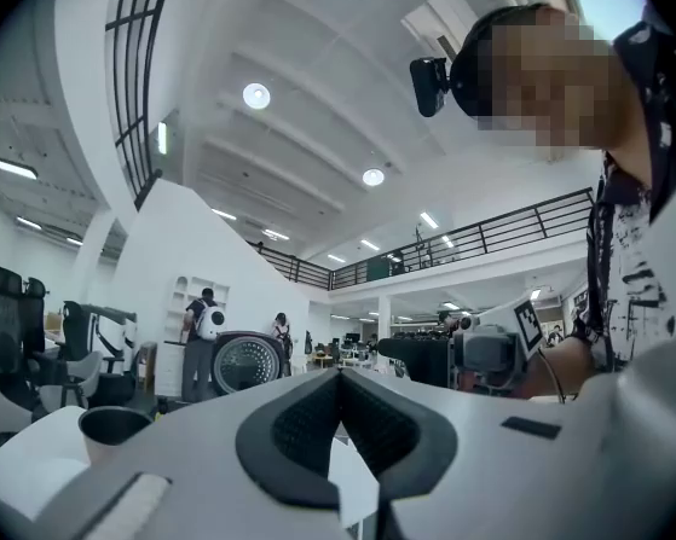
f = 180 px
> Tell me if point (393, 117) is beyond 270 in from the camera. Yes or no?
No
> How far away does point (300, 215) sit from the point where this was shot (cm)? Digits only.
801
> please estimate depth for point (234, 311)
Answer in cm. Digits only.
314
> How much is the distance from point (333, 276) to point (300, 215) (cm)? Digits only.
317
